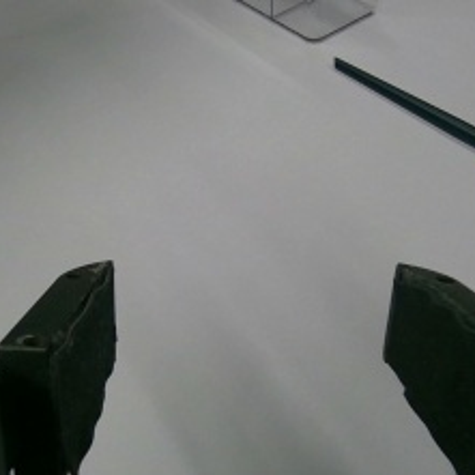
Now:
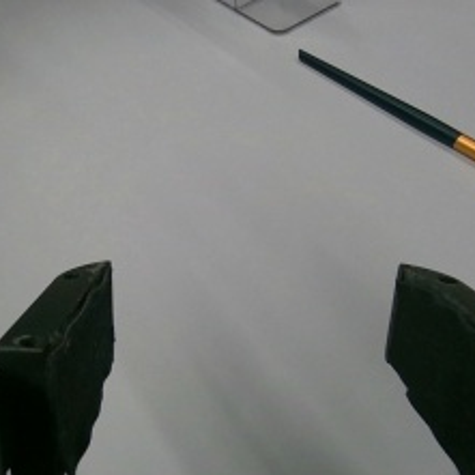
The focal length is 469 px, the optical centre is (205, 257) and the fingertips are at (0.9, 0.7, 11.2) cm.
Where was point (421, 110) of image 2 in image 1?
[456, 116]
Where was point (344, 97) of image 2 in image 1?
[380, 104]
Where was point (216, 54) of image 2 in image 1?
[252, 61]
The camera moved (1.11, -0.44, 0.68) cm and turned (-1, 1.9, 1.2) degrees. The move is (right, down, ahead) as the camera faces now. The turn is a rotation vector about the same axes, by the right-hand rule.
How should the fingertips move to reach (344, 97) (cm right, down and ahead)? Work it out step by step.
Same point in image 1: (380, 104)
Lens distortion: small
Without the rotation = (380, 104) rotated by (1, -1.9, -1.2) degrees = (360, 93)
Shift in x = 360 - 344 = 16 px
Pixels from centre = 360 - 205 = 155 px
Depth = (focal length * move right - pixels from centre * move ahead) / shift = (469 * 1.11 - 155 * 0.68) / 16 = (520.59 - 105.4) / 16 = 415.19 / 16 = 25.9 cm
Right of the camera = (x - centre x) * depth / focal length = (344 - 205) * 25.9 / 469 = 7.7 cm
Down from the camera = (y - centre y) * depth / focal length = (97 - 257) * 25.9 / 469 = -8.8 cm
From the fingertips = (right, down, depth) - fingertips = (7.7, -8.8, 25.9) - (0.9, 0.7, 11.2) = (6.8, -9.5, 14.7) cm
Is that point where the fingertips would close? no
